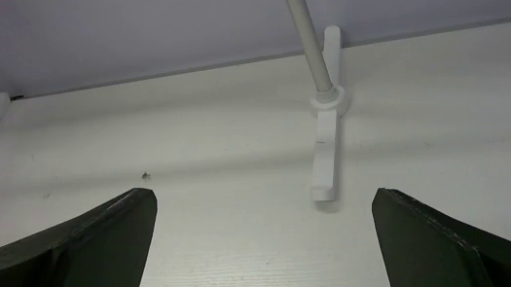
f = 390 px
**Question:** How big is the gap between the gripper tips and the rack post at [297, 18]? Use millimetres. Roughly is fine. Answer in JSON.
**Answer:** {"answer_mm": 388}

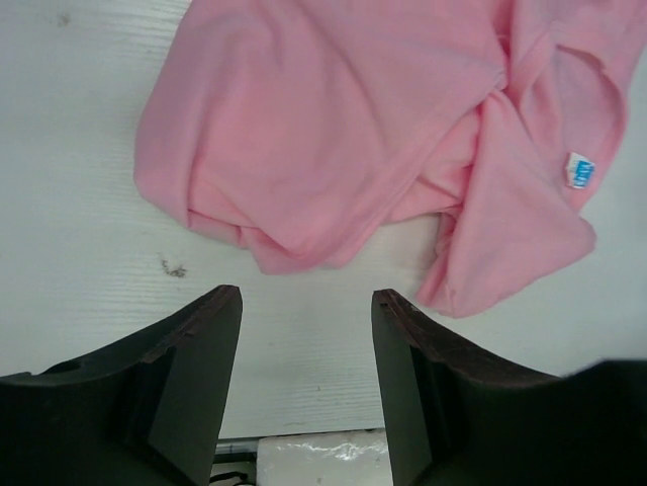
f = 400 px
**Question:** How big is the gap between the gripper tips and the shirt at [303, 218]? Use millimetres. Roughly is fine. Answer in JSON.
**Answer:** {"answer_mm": 106}

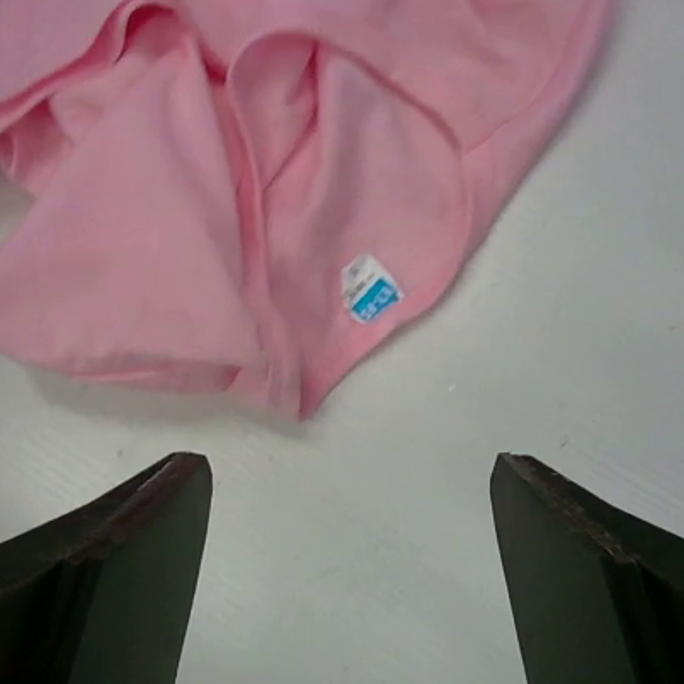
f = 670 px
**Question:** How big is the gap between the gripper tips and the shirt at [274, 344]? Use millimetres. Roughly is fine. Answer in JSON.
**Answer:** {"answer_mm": 133}

